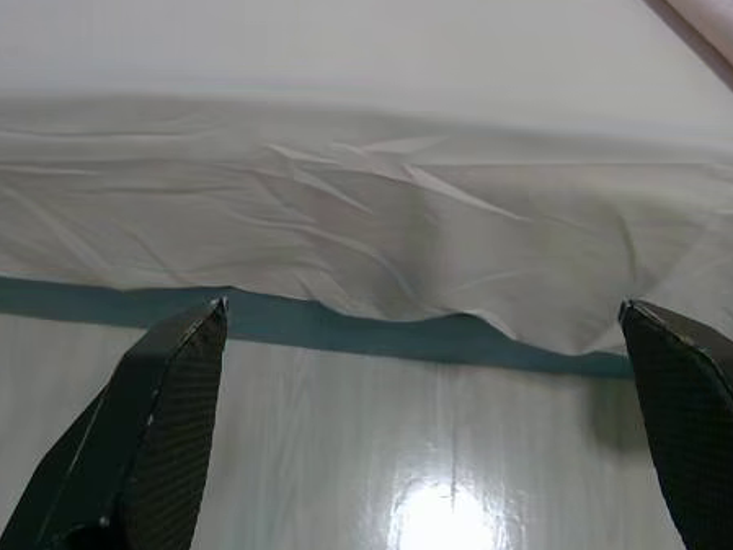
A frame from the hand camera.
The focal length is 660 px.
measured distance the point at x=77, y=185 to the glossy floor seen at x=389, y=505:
45.9 cm
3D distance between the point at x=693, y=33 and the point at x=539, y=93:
9.3 cm
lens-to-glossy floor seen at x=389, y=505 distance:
68.2 cm
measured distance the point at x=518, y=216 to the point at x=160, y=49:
21.9 cm
